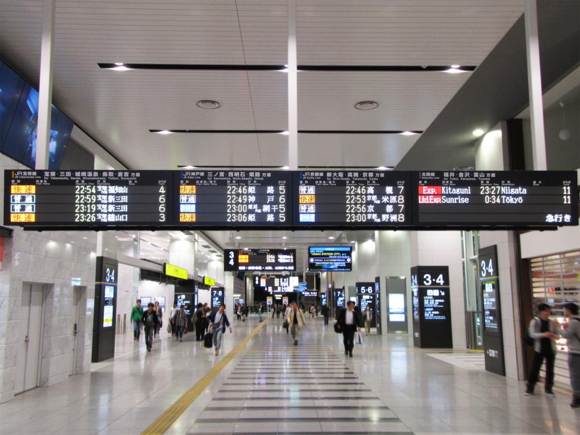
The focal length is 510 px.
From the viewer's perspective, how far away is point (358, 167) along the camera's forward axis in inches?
559

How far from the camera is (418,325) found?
642 inches

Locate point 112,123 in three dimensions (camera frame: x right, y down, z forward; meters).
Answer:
(-3.59, -1.90, 10.30)

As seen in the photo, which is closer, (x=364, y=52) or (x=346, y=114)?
(x=364, y=52)

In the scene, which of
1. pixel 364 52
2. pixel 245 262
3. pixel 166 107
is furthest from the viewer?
pixel 245 262

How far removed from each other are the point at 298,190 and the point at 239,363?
301 inches

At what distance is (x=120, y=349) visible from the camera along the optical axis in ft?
54.0

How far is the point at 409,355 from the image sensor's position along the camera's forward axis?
14.1m

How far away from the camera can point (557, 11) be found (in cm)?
650

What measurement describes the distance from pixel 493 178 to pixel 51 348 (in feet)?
26.5

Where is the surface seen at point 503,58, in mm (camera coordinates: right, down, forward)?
(3256, -2423, 7766)

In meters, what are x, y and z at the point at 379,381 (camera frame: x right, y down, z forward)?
(1.68, 3.10, 9.59)

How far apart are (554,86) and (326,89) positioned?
4022mm

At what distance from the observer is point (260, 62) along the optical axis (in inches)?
300

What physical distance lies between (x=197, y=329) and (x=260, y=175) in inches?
564

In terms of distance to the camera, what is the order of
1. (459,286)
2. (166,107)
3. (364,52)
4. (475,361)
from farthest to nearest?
(459,286) > (475,361) > (166,107) > (364,52)

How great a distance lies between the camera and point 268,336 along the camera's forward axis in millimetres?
22531

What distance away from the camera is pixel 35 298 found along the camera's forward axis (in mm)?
9102

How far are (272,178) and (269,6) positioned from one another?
6.81ft

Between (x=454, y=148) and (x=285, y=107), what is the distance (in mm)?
5356

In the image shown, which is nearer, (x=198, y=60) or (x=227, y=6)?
(x=227, y=6)

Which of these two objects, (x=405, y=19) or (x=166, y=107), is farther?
(x=166, y=107)

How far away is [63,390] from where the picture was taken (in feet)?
29.4
